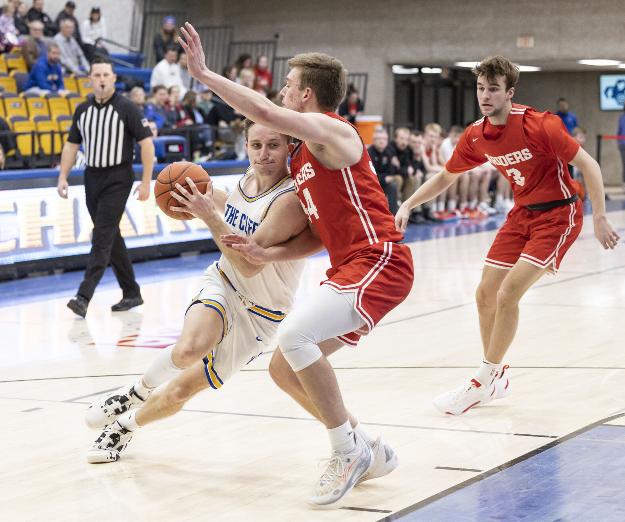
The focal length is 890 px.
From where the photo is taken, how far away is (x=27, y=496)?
348 centimetres

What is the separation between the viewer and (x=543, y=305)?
308 inches

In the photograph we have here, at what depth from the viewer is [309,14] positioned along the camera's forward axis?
2150 centimetres

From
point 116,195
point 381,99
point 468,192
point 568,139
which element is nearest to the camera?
point 568,139

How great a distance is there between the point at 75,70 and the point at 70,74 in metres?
0.43

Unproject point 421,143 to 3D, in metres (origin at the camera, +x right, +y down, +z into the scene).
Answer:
(1.88, -2.03, 15.35)

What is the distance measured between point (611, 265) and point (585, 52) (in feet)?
35.9

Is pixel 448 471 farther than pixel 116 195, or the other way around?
pixel 116 195

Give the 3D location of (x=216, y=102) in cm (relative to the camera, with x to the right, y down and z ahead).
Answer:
(-178, -295, 1658)

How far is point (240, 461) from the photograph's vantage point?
3.91 meters

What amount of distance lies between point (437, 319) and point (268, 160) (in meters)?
3.81

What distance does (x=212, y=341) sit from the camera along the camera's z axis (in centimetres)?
371

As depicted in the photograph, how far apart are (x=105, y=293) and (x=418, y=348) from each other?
12.0 feet

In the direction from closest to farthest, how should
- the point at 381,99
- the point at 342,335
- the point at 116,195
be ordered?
the point at 342,335, the point at 116,195, the point at 381,99

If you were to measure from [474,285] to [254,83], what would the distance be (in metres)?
9.40

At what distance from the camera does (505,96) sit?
4.67 metres

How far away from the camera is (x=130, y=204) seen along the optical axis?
10.2m

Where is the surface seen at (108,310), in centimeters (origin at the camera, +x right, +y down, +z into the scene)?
(-177, 43, 777)

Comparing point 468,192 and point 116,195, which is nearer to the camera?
point 116,195

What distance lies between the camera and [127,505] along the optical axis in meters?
3.36

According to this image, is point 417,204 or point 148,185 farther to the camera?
point 148,185

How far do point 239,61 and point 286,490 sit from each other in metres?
15.4

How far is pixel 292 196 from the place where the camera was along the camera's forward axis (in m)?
3.64
